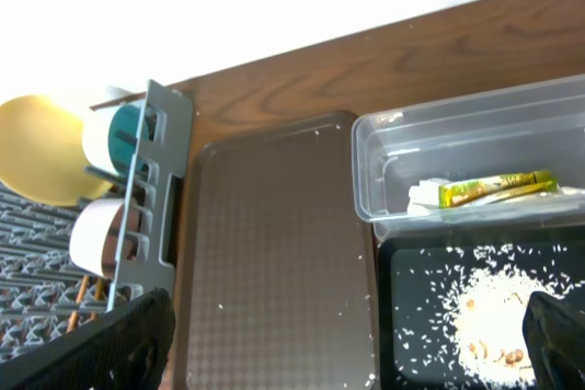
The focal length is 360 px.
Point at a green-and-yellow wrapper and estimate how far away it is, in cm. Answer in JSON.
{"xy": [460, 193], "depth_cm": 42.6}
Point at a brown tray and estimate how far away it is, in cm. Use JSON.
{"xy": [275, 331], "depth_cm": 47.5}
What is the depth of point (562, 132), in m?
0.448
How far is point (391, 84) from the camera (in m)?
0.553
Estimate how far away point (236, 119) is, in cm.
62.4
